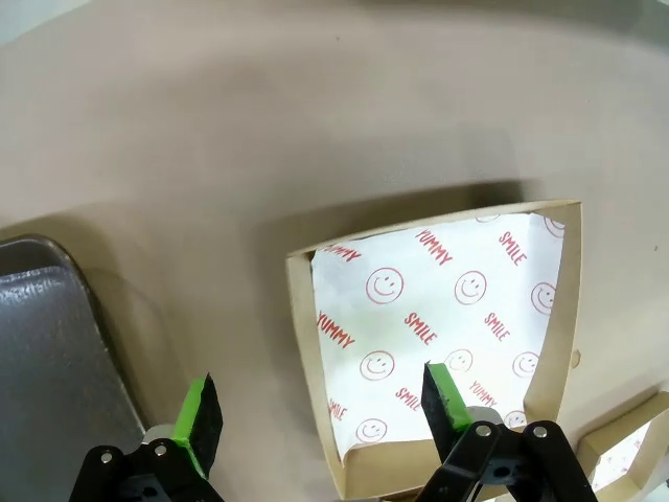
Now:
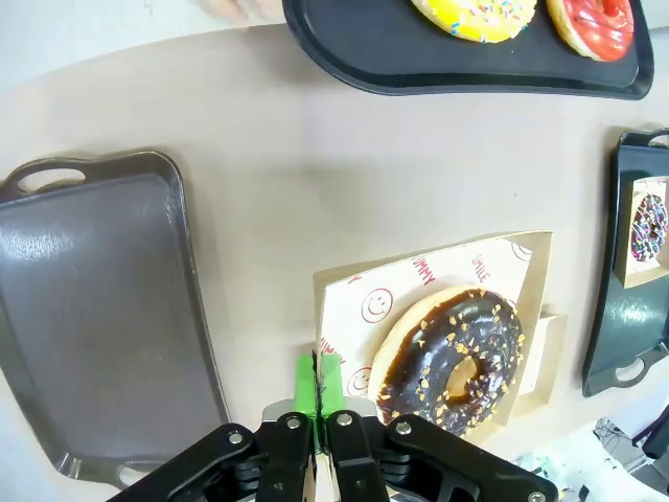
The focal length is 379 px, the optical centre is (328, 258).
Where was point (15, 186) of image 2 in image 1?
out of view
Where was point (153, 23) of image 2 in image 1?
out of view
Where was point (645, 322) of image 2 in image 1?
out of view
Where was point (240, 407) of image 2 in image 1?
out of view
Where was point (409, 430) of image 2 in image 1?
on the gripper
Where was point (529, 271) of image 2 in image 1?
moved
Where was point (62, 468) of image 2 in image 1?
out of view
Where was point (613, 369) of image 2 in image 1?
out of view
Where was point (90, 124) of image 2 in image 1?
out of view
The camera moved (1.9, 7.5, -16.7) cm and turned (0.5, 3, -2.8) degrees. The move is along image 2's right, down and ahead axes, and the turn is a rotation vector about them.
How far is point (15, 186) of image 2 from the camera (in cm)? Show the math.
Same point in image 1: out of view, so can't triangulate
Depth ≈ 27.8 cm
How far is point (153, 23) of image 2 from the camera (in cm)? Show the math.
Same point in image 1: out of view, so can't triangulate
Depth ≈ 27.7 cm
